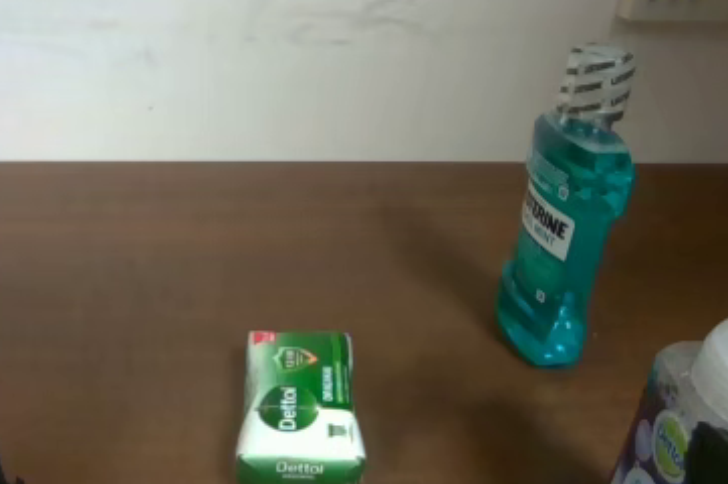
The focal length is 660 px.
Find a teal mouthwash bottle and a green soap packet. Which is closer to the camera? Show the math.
Teal mouthwash bottle: pixel (577, 164), depth: about 33.0 cm
Green soap packet: pixel (299, 450), depth: about 28.5 cm
Comparison: 28.5 < 33.0
Closer to the camera: green soap packet
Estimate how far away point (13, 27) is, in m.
0.55
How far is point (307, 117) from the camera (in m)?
0.61
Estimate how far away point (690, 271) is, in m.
0.48
